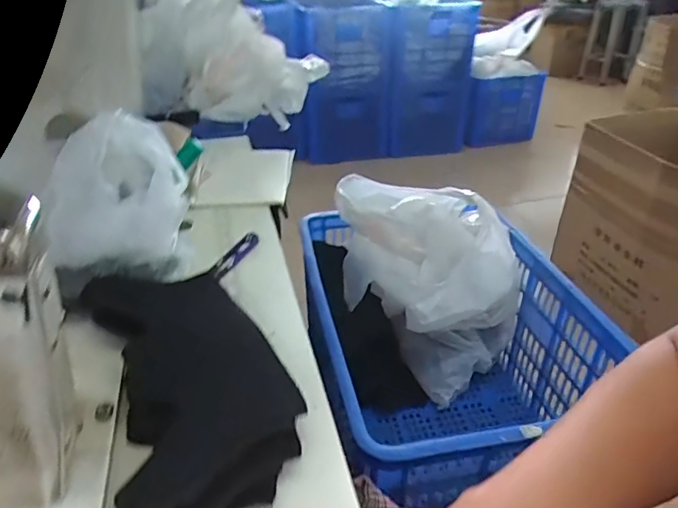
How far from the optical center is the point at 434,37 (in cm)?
211.4

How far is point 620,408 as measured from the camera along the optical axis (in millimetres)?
304

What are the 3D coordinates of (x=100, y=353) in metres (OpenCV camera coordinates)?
(-0.191, 0.080, 0.396)

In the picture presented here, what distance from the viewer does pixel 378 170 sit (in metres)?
2.310

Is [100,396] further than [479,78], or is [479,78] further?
[479,78]

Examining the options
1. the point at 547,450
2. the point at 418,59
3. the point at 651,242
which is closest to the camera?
the point at 547,450

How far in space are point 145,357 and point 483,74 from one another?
251.6 cm

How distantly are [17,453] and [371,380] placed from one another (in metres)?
0.726

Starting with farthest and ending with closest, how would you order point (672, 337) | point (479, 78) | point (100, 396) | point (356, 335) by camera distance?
point (479, 78), point (356, 335), point (100, 396), point (672, 337)

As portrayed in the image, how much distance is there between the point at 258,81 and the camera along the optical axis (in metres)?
0.958

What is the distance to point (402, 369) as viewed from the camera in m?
0.951

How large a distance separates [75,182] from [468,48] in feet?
7.976

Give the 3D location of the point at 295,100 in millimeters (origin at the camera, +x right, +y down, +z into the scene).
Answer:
(-89, -313, 1002)

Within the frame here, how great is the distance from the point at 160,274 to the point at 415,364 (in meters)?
0.602

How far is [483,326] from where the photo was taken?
934 mm

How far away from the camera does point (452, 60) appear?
2.378 m

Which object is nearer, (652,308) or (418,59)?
(652,308)

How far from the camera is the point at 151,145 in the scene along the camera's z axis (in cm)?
44.9

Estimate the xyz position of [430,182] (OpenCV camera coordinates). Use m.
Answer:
(0.480, -0.379, 2.594)

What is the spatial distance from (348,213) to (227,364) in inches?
22.61

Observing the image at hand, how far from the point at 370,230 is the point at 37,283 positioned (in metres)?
0.700

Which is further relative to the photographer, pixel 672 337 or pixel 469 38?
pixel 469 38

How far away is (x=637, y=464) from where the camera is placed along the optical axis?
0.287 m
